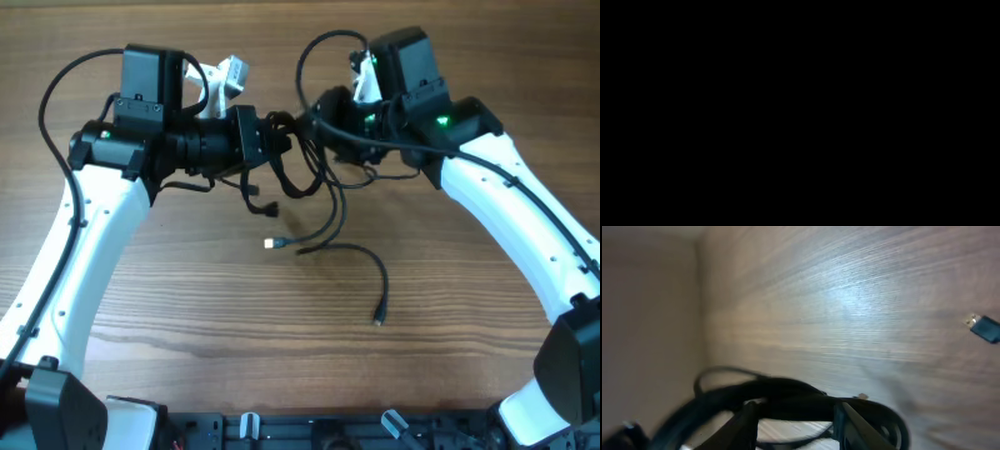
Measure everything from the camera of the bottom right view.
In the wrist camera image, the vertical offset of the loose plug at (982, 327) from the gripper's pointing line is 0.1 centimetres up.
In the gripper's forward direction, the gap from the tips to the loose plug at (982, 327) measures 10.7 centimetres.
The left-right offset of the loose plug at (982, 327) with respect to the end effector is 17.5 centimetres right.
